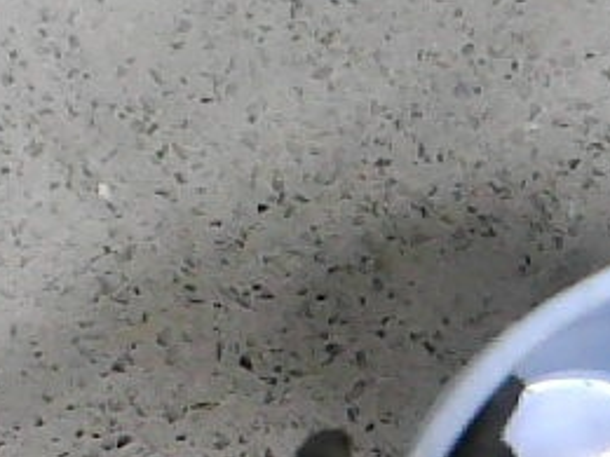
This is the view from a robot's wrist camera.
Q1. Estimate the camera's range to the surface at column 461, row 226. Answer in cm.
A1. about 22.0 centimetres

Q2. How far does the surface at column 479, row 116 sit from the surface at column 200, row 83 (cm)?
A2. about 5.5 centimetres

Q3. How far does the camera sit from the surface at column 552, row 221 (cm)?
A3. about 21.9 centimetres

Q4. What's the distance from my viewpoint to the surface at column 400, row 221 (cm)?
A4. about 22.1 centimetres

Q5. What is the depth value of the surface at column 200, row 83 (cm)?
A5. about 22.8 centimetres

